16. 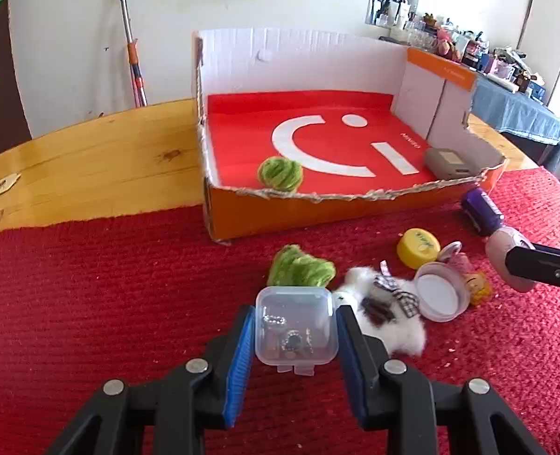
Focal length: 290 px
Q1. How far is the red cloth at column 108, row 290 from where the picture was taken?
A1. Approximately 15.2 cm.

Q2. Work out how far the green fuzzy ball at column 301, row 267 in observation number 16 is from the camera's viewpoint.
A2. Approximately 14.6 cm.

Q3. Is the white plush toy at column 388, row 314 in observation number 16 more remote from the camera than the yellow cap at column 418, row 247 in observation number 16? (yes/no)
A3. No.

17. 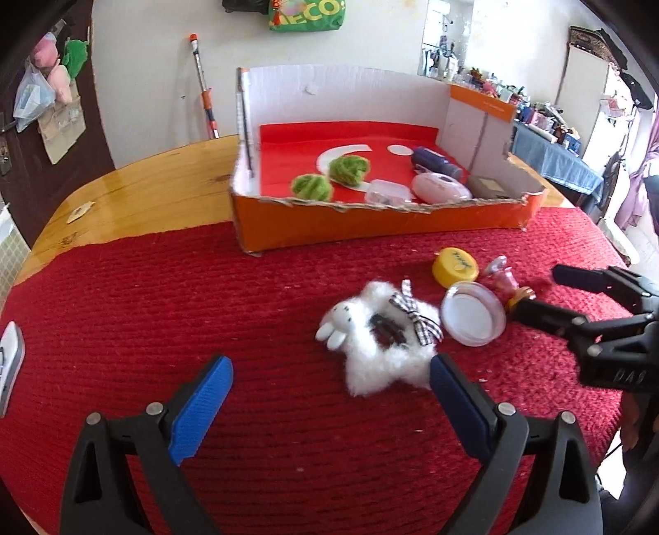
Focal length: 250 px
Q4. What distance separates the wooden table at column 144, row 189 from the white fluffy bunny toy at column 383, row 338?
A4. Approximately 31.3 cm.

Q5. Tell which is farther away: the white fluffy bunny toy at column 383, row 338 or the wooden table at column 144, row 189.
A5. The wooden table.

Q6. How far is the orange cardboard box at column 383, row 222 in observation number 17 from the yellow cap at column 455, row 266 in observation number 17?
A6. Approximately 5.4 cm.

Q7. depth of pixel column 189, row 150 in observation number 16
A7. Approximately 27.5 cm.

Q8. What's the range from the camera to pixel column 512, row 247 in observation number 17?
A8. Approximately 18.4 cm.

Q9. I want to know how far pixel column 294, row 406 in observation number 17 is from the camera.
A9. Approximately 10.4 cm.

